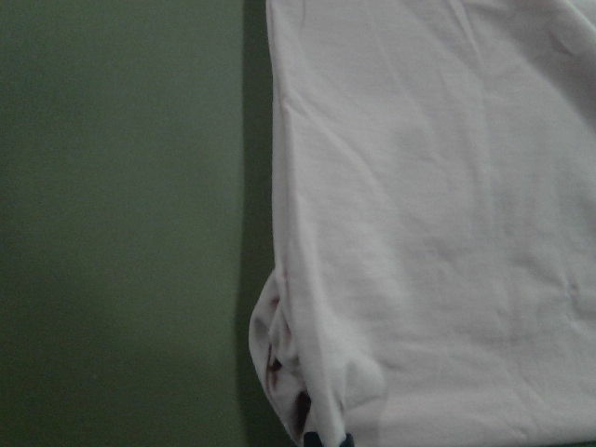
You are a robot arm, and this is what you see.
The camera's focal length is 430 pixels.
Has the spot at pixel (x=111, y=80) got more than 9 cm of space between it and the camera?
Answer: Yes
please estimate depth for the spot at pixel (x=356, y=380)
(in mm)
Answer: About 165 mm
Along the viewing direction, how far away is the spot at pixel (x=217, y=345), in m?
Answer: About 0.161 m
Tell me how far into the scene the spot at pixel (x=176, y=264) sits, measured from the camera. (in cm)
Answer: About 16.3 cm
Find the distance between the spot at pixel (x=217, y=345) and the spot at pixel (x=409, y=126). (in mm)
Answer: About 121 mm
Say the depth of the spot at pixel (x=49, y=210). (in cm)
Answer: About 15.8 cm
